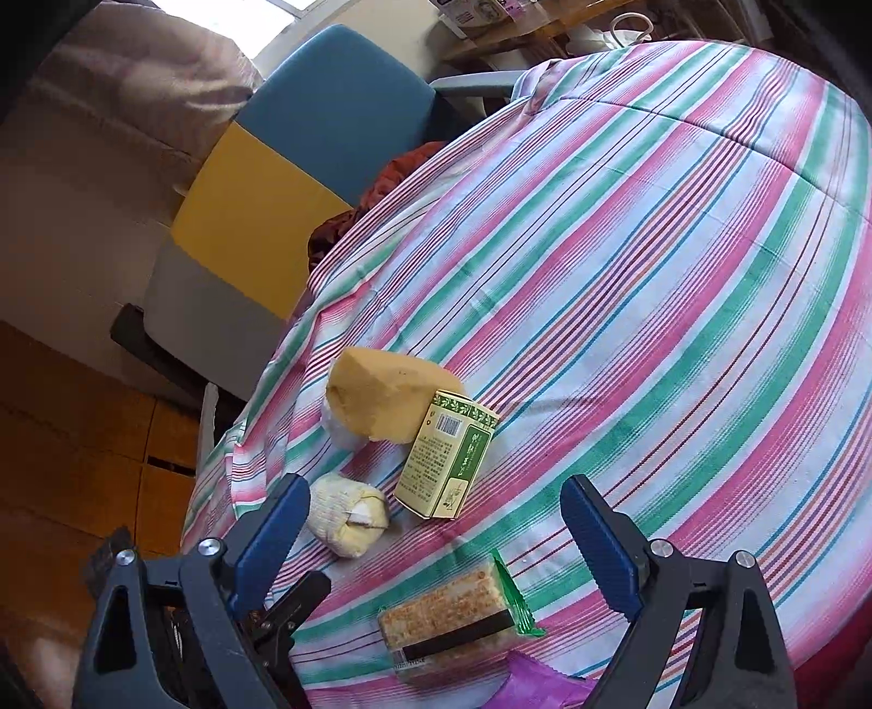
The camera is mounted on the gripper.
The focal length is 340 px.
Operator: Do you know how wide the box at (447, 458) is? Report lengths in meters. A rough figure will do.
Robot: 0.04 meters.
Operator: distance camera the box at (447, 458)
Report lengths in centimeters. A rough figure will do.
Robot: 18 centimeters.
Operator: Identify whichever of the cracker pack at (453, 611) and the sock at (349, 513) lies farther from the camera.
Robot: The sock.
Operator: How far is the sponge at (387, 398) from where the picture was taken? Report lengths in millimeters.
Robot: 169 millimeters.
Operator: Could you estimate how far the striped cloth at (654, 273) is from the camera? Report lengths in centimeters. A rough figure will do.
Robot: 16 centimeters.
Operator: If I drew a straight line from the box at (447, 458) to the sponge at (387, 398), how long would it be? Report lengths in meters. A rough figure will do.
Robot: 0.05 meters.
